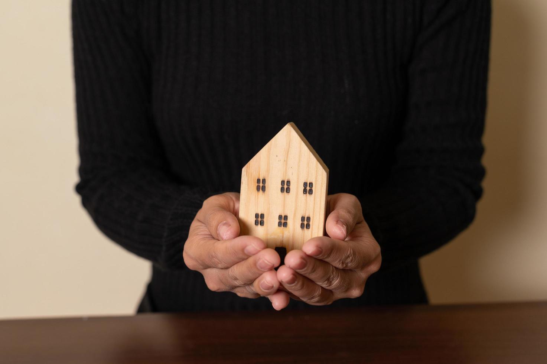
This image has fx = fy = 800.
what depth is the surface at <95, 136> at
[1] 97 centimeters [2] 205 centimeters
1
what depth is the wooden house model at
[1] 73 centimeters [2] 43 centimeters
1
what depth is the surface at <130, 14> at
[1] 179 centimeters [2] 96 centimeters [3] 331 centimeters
2
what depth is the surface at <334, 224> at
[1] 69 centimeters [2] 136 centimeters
1
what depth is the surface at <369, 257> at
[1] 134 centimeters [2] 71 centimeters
2
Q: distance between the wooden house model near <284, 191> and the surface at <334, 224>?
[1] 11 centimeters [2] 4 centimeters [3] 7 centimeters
3
